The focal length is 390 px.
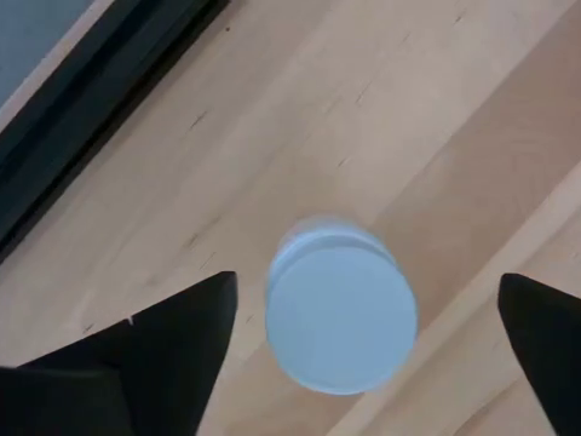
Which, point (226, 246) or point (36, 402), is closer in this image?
point (36, 402)

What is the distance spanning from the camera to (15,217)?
153mm

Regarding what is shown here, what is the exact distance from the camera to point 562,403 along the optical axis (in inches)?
2.93

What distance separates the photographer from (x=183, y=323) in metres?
0.079

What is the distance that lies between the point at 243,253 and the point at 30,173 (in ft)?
0.275

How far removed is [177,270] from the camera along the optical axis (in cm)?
16.4

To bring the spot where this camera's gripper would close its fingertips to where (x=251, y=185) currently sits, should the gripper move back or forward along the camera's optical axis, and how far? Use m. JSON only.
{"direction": "forward", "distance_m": 0.053}

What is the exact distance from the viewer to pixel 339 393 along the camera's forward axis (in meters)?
0.098

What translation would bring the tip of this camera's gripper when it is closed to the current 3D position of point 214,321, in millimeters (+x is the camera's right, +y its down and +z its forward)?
(-36, 4, -14)

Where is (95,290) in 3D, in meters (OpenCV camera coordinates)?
(-0.079, 0.029, 0.165)

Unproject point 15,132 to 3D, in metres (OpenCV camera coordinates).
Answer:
(-0.103, -0.032, 0.155)

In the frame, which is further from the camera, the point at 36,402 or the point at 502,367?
the point at 502,367

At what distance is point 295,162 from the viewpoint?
0.526 ft

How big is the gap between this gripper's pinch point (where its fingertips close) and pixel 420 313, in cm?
7.1

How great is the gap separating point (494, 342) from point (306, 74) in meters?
0.140

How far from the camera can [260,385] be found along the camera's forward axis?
168mm

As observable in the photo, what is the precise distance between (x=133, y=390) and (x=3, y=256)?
0.427ft

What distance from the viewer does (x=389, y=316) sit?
95 mm

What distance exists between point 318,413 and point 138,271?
9.7 cm

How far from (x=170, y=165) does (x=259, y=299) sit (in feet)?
0.215

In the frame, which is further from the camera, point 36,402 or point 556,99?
point 556,99

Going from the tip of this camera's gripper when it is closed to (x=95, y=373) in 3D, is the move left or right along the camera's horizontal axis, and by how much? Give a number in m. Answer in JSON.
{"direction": "left", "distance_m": 0.046}

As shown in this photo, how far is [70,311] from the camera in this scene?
166 mm

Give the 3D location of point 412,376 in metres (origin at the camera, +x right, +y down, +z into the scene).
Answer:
(0.053, 0.069, 0.167)

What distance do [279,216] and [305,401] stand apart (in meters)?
0.081
